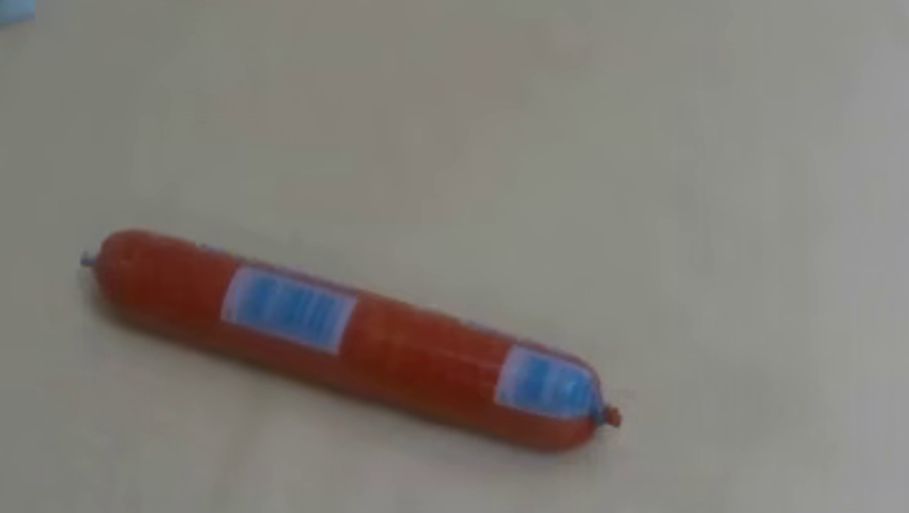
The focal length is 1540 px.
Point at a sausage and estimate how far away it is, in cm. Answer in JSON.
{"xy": [370, 345], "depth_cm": 42.8}
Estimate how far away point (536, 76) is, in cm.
51.3
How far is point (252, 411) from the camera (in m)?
0.448
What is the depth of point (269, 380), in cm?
45.3
